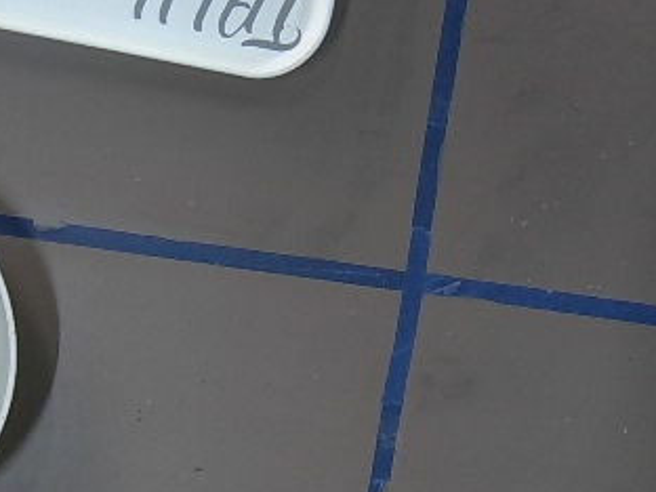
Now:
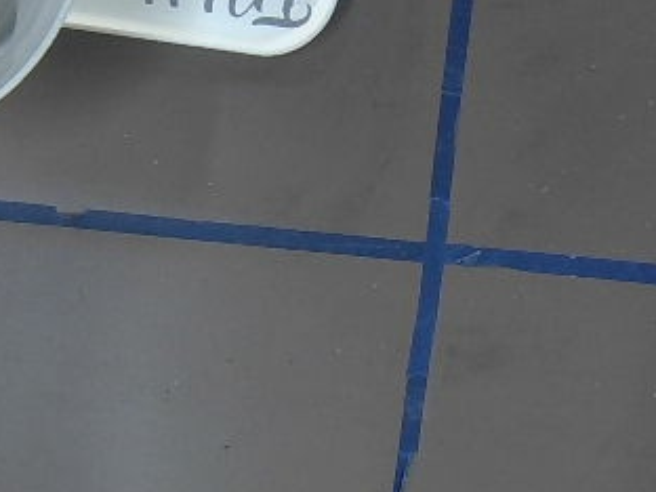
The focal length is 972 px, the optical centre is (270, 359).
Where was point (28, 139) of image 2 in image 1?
[7, 150]
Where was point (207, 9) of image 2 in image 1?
[196, 28]
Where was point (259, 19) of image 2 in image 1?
[249, 41]
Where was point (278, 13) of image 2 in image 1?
[268, 36]
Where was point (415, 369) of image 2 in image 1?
[390, 397]
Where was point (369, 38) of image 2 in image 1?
[357, 66]
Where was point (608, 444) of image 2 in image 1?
[577, 478]
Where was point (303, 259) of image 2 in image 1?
[283, 283]
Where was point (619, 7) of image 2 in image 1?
[603, 48]
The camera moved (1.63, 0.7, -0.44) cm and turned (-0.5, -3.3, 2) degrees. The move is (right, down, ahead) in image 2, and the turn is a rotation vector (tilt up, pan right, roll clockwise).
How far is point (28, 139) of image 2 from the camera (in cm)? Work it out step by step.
Same point in image 1: (7, 150)
Lens distortion: small
With the camera's turn undone = (7, 150) rotated by (0.5, 3.3, -2) degrees = (59, 152)
Disparity in x = 59 - 28 = 31 px
Pixels from centre = 59 - 270 = -211 px
Depth = (focal length * move right - pixels from centre * move ahead) / disparity = (972 * 1.63 - (-211) * (-0.44)) / 31 = (1584.36 - 92.84) / 31 = 1491.52 / 31 = 48.1 cm
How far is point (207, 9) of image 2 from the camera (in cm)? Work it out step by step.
Same point in image 1: (196, 28)
Lens distortion: small
With the camera's turn undone = (196, 28) rotated by (0.5, 3.3, -2) degrees = (240, 21)
Disparity in x = 240 - 207 = 33 px
Pixels from centre = 240 - 270 = -30 px
Depth = (focal length * move right - pixels from centre * move ahead) / disparity = (972 * 1.63 - (-30) * (-0.44)) / 33 = (1584.36 - 13.2) / 33 = 1571.16 / 33 = 47.6 cm
